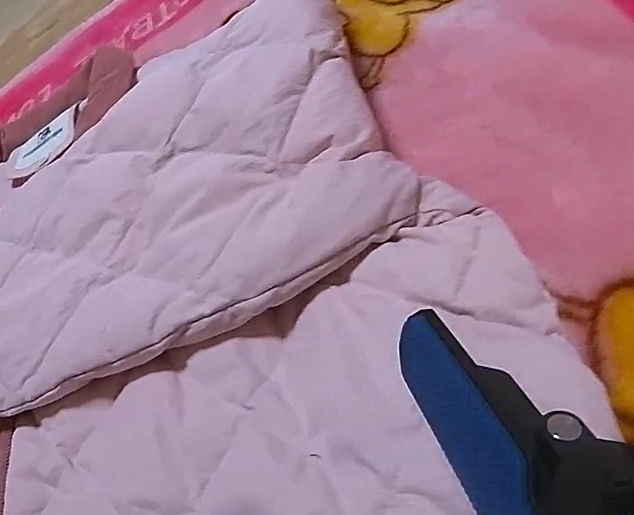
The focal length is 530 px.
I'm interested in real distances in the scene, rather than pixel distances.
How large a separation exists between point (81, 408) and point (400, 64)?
0.853 feet

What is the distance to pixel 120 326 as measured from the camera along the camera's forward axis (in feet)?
0.743

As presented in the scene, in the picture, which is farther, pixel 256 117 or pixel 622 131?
pixel 256 117

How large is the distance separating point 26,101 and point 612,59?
613 millimetres

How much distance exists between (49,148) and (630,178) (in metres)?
0.441

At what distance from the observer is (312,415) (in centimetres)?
18.6

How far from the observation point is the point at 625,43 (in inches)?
8.62

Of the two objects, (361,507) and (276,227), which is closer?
(361,507)

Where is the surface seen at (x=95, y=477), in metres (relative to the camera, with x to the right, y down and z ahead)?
(-0.094, 0.105, 0.211)

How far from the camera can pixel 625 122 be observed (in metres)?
0.207

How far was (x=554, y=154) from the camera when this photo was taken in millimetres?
221

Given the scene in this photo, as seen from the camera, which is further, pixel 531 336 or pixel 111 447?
pixel 111 447

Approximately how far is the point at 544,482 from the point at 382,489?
0.316ft

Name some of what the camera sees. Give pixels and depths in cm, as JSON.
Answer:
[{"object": "pink quilted jacket", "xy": [193, 291], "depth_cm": 22.1}, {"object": "pink cartoon blanket", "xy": [619, 85], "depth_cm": 21.4}]

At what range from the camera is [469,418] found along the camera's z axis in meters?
0.094

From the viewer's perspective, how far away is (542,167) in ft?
0.728

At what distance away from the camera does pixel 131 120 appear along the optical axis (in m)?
0.295

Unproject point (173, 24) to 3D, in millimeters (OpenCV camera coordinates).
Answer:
(-135, -228, 463)
